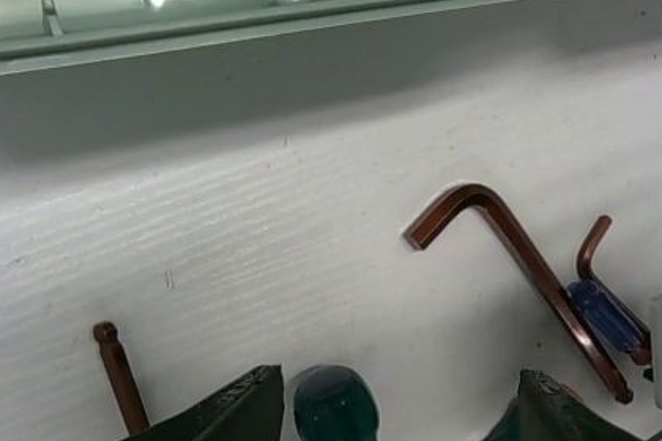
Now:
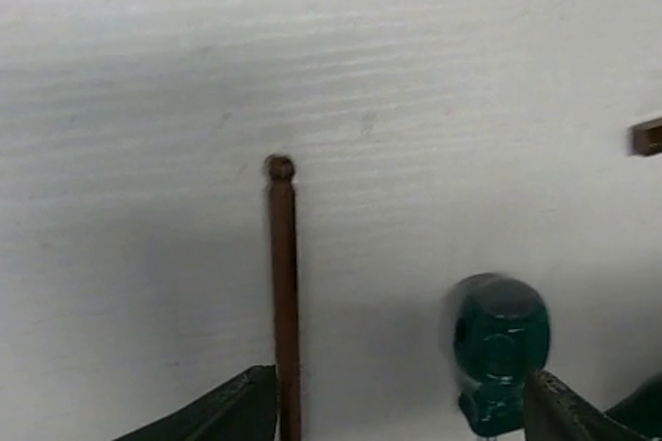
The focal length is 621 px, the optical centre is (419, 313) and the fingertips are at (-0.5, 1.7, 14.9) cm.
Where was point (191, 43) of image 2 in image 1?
[5, 259]
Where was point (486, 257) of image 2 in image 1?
[307, 355]
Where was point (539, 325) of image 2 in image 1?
[356, 394]
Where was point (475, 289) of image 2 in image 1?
[300, 383]
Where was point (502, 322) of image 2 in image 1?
[326, 401]
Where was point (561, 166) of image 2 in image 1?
[344, 267]
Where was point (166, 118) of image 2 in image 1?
out of view
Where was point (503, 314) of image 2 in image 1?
[325, 395]
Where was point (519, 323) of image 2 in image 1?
[340, 398]
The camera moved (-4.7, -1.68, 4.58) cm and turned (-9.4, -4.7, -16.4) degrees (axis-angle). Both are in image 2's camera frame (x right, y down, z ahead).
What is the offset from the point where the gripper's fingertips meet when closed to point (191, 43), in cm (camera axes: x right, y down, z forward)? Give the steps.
Match in image 1: (5, 259)
Lens distortion: small
With the camera's turn undone = (5, 259) rotated by (9.4, 4.7, 16.4) degrees = (104, 52)
Shift in x = 104 - 191 = -87 px
Pixels from centre = 104 - 419 = -315 px
Depth = (focal length * move right - pixels from centre * move ahead) / shift = (621 * (-4.7) - (-315) * 4.58) / (-87) = (-2918.7 - (-1442.7)) / (-87) = -1476 / (-87) = 17.0 cm
Right of the camera = (x - centre x) * depth / focal length = (191 - 419) * 17.0 / 621 = -6.2 cm
Down from the camera = (y - centre y) * depth / focal length = (43 - 313) * 17.0 / 621 = -7.4 cm
From the fingertips = (right, down, depth) - fingertips = (-6.2, -7.4, 17.0) - (-0.5, 1.7, 14.9) = (-5.7, -9.1, 2.1) cm
Between the fingers? no
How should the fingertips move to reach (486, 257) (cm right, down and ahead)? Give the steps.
Match in image 1: (307, 355)
Lens distortion: small
With the camera's turn undone = (307, 355) rotated by (9.4, 4.7, 16.4) degrees = (365, 228)
Shift in x = 365 - 486 = -121 px
Pixels from centre = 365 - 419 = -54 px
Depth = (focal length * move right - pixels from centre * move ahead) / shift = (621 * (-4.7) - (-54) * 4.58) / (-121) = (-2918.7 - (-247.32)) / (-121) = -2671.38 / (-121) = 22.1 cm
Right of the camera = (x - centre x) * depth / focal length = (486 - 419) * 22.1 / 621 = 2.4 cm
Down from the camera = (y - centre y) * depth / focal length = (257 - 313) * 22.1 / 621 = -2.0 cm
From the fingertips = (right, down, depth) - fingertips = (2.4, -2.0, 22.1) - (-0.5, 1.7, 14.9) = (2.9, -3.7, 7.2) cm
Between the fingers? no
